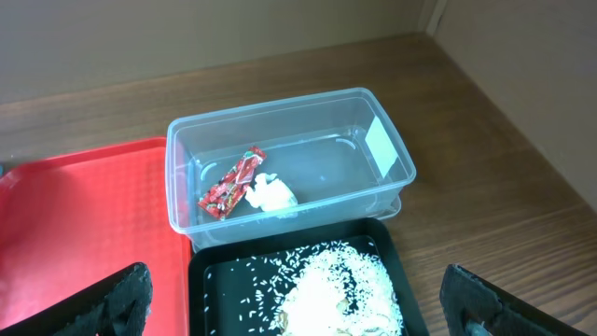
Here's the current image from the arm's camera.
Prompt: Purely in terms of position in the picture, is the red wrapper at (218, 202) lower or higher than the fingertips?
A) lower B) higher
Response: B

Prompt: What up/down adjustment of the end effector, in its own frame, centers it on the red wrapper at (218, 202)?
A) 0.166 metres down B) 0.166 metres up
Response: A

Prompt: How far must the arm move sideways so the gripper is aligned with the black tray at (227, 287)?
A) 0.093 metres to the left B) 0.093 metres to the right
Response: A

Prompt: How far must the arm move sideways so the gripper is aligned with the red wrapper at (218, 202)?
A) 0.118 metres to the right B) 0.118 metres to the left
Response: B

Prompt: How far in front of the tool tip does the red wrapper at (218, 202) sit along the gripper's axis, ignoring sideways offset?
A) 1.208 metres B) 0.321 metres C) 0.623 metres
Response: B

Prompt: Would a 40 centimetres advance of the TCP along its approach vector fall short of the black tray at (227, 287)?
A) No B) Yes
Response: A

